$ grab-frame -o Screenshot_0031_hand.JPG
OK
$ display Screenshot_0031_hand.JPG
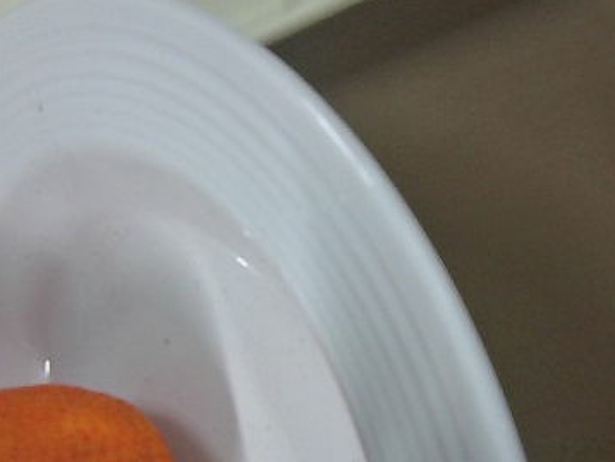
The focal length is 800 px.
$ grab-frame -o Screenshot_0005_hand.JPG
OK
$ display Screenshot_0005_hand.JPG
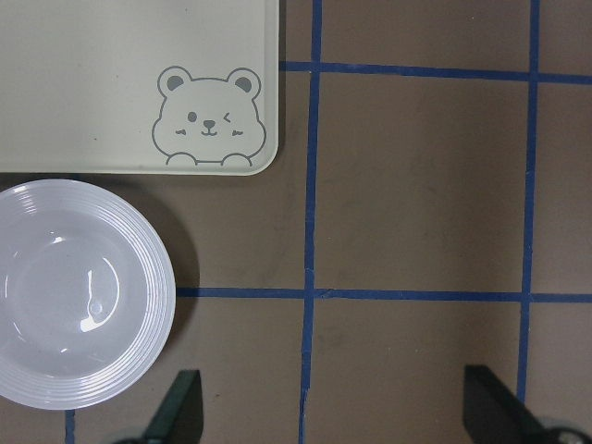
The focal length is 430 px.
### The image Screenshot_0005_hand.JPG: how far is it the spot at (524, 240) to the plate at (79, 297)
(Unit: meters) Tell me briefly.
Straight line: 0.476 m.

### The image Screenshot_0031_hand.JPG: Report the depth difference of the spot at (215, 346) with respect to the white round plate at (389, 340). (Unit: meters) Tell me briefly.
The spot at (215, 346) is 0.058 m farther back.

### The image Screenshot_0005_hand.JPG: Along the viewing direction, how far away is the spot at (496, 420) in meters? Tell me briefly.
Depth: 0.122 m.

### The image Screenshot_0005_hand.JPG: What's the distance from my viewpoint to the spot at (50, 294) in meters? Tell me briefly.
I'd say 0.439 m.

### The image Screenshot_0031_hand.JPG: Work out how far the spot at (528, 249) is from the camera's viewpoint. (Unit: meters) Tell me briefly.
Maybe 0.172 m.

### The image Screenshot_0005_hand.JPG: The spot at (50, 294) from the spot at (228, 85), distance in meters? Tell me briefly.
They're about 0.281 m apart.

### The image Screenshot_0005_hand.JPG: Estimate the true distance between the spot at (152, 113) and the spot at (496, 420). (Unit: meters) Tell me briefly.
Roughly 0.416 m.

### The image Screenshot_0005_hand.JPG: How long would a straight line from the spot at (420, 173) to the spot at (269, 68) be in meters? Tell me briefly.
That's roughly 0.193 m.

